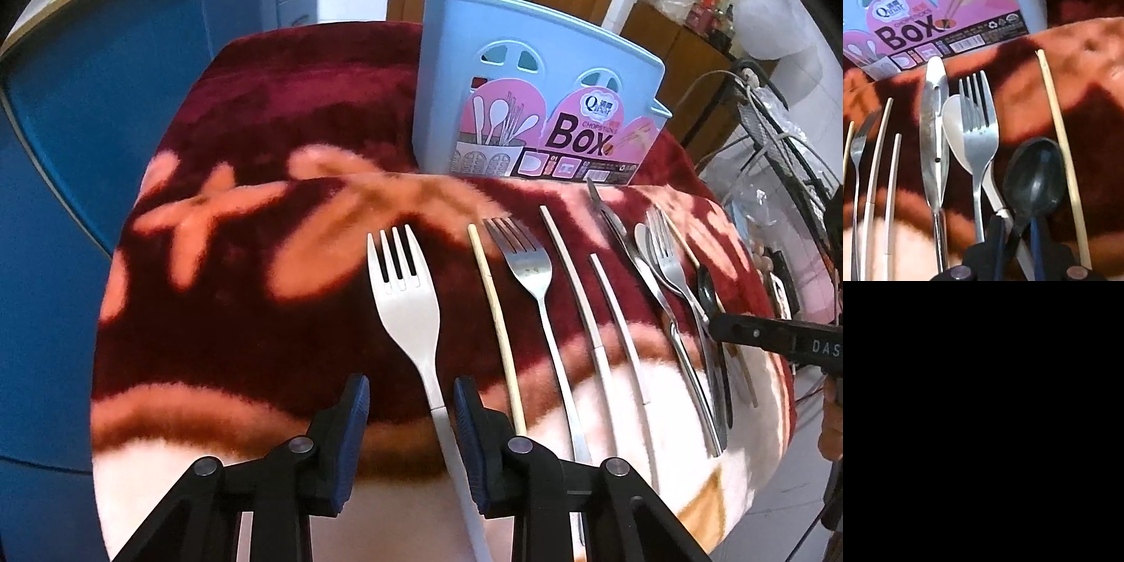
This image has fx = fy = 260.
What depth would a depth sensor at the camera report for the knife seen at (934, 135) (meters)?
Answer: 0.169 metres
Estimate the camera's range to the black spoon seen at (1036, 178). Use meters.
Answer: 0.126 metres
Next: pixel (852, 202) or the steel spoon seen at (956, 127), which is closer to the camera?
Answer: the steel spoon seen at (956, 127)
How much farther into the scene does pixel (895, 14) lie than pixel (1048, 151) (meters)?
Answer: 0.039 metres
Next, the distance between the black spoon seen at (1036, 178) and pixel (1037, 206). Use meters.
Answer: 0.014 metres
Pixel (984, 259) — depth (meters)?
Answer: 0.088 metres
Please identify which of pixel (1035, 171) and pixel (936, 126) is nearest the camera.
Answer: pixel (1035, 171)
